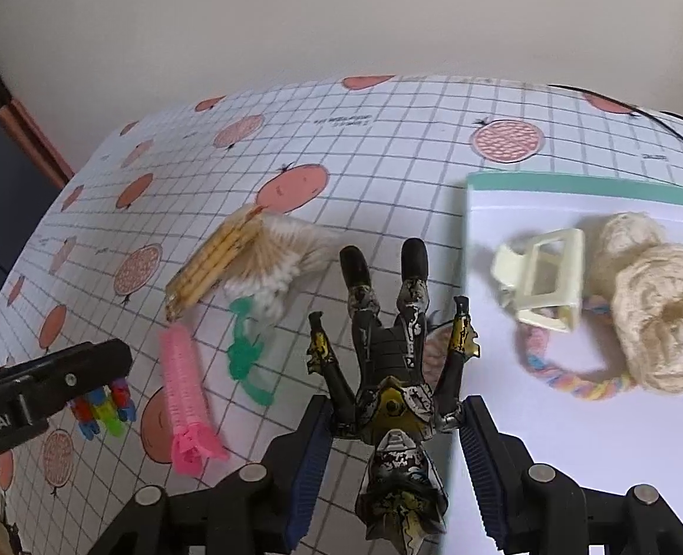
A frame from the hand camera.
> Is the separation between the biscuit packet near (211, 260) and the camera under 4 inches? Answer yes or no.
no
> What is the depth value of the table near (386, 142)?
approx. 12.7 inches
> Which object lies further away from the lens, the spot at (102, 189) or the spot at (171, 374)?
the spot at (102, 189)
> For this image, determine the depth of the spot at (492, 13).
approx. 12.8 inches
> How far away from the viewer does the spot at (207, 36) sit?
approx. 19.8 inches
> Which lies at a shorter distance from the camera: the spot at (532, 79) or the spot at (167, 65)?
the spot at (532, 79)
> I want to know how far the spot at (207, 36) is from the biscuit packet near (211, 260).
approx. 20.5 inches
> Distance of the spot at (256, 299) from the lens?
approx. 8.6 inches
